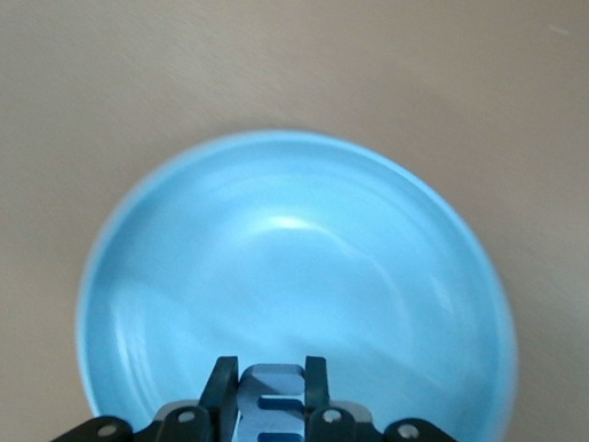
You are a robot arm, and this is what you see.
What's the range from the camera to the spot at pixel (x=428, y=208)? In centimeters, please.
That's 19.0 centimeters.

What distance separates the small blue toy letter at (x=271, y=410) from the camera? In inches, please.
I'd estimate 5.5 inches.

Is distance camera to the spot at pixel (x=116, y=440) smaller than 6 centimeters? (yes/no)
No.

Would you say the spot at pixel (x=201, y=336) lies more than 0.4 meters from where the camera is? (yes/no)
No.

